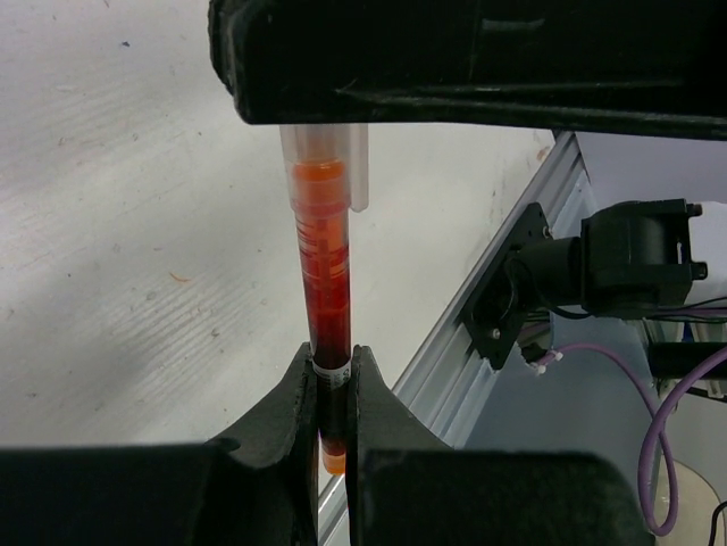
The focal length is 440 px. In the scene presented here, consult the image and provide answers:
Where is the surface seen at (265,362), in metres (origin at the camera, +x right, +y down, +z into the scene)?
(-0.057, 0.046, 0.239)

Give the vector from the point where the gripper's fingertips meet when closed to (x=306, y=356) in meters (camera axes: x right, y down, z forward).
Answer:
(-0.010, -0.002, -0.022)

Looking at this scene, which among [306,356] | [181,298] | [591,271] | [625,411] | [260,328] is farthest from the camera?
[625,411]

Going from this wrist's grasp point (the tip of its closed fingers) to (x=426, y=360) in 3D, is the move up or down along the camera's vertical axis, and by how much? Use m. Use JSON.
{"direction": "down", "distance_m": 0.039}

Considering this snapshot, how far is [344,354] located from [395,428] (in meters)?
0.03

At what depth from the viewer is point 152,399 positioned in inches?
7.69

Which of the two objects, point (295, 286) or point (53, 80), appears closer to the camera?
point (53, 80)

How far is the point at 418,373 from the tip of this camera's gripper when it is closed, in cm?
19.2

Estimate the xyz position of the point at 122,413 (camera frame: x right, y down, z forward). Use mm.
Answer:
(-106, 58, 186)

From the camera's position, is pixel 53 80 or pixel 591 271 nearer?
pixel 53 80

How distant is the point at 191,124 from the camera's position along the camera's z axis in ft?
0.73

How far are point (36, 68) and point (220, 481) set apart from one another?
208 millimetres

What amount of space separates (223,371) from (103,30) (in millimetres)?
166

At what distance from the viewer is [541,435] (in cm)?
45.9

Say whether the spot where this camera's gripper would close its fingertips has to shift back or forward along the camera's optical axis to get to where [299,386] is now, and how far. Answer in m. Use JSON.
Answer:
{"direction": "back", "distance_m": 0.044}

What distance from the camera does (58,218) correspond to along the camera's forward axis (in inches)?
6.95

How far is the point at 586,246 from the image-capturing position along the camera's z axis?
356mm

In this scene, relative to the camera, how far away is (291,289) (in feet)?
0.84

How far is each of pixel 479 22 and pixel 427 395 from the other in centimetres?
30.4

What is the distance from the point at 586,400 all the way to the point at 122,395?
21.29 inches

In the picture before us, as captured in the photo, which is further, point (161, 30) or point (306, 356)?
point (161, 30)

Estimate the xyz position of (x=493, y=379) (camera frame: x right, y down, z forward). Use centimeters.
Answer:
(11.1, 9.3, 39.9)

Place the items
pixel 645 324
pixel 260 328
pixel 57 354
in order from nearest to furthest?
pixel 57 354
pixel 260 328
pixel 645 324

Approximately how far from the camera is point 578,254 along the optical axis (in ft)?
1.21

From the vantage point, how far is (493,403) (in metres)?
0.40

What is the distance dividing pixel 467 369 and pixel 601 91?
1.090 feet

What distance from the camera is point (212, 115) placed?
23.0 cm
